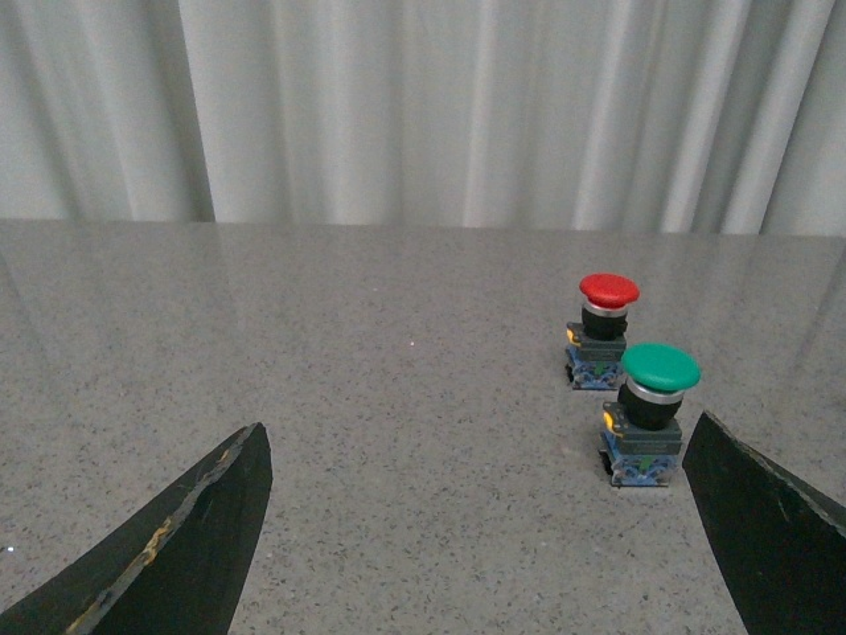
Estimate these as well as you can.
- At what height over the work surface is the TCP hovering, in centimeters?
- 15.7 cm.
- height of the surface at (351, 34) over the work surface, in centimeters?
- 22.0 cm.
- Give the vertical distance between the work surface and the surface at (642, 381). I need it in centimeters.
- 7.0 cm.
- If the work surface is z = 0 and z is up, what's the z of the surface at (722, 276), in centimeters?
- 0.0 cm.
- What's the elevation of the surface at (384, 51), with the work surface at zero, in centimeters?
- 20.4 cm.
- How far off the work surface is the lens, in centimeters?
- 22.3 cm.
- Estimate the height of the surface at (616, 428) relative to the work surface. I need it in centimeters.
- 3.6 cm.
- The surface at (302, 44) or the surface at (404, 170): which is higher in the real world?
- The surface at (302, 44).
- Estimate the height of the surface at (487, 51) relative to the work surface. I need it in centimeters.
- 20.5 cm.
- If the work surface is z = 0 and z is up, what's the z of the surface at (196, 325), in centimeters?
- 0.0 cm.
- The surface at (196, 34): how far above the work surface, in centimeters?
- 22.1 cm.
